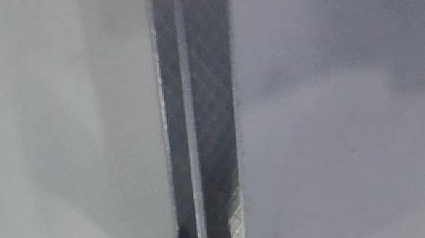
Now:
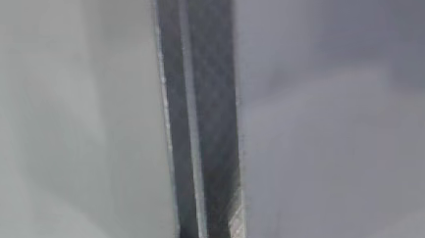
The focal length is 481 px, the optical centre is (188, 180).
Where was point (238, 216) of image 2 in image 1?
[237, 216]
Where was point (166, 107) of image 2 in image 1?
[163, 106]
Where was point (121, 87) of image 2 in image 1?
[118, 87]
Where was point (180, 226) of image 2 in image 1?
[178, 227]
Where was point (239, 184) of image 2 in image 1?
[237, 183]
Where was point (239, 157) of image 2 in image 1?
[236, 156]
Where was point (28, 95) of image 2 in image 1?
[27, 95]
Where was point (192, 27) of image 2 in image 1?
[189, 27]
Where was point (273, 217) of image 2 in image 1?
[271, 216]
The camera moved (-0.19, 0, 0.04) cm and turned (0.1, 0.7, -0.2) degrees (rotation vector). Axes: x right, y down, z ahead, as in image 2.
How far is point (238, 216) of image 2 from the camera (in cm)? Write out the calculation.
In image 1: (237, 216)
Lens distortion: small
Corrected for the turn = (237, 216) rotated by (-0.1, -0.7, 0.2) degrees = (231, 217)
Parallax in x = 231 − 238 = -7 px, too small to triangulate
Estimated depth ≈ 11.4 cm
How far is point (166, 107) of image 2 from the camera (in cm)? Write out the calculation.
In image 1: (163, 106)
Lens distortion: small
Corrected for the turn = (163, 106) rotated by (-0.1, -0.7, 0.2) degrees = (157, 107)
Parallax in x = 157 − 166 = -9 px, too small to triangulate
Estimated depth ≈ 10.7 cm
